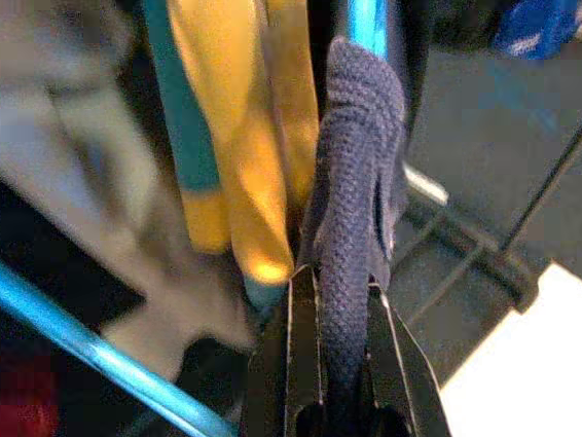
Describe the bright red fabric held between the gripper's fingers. The fabric between the gripper's fingers is dark navy or bluish-grey, not bright red.
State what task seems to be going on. Handling fabric items on a drying rack.
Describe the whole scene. A dark gripper reaches toward a navy knitted fabric item near a rack with shiny blue bars. Yellow and teal fabric hangs beside it. The background is blurry, with a grey surface, pale shapes and a bright white area at the lower right.
The spot at [354, 183] to point [568, 264], how far? Round it. Write numbers in words. one hundred two centimetres
Distance from camera to the spot at [354, 183]: does it exceed 10 centimetres? Answer yes or no. no
